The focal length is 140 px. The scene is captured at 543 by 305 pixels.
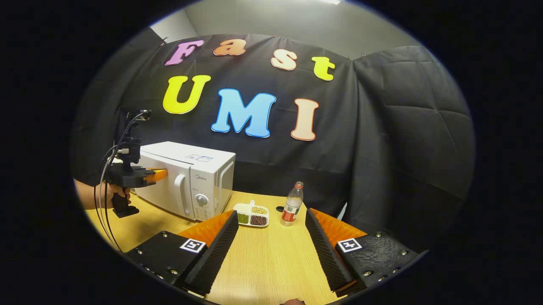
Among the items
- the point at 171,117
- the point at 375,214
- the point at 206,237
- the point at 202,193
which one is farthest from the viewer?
the point at 171,117

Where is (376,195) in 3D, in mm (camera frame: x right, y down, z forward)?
(568, 246, 541)

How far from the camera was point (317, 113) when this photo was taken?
0.74 m

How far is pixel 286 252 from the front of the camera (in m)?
0.31

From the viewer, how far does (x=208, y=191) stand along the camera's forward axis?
13.40 inches

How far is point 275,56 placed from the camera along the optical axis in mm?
668

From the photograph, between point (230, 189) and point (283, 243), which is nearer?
point (283, 243)

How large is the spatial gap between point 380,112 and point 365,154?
0.956 feet

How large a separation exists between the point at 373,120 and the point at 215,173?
0.85 m

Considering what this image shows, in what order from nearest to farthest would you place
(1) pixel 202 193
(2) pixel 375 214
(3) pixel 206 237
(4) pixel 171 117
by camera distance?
(3) pixel 206 237 < (1) pixel 202 193 < (2) pixel 375 214 < (4) pixel 171 117

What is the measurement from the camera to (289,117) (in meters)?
0.73

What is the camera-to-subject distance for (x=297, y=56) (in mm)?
681

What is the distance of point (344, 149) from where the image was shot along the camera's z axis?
2.491 feet

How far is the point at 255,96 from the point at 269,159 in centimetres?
40.9

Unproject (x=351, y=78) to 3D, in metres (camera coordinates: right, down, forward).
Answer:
(0.564, -0.620, 0.689)

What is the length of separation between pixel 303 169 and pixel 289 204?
0.36 m

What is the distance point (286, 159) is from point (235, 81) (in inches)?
23.88

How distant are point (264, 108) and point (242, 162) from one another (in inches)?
14.33

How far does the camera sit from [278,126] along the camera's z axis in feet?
2.39

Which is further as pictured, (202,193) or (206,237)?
(202,193)

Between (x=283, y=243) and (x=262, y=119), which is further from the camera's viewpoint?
(x=262, y=119)

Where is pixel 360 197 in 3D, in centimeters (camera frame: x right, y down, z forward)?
(51.7, 27.6, 63.5)

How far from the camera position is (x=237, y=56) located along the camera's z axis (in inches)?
25.24
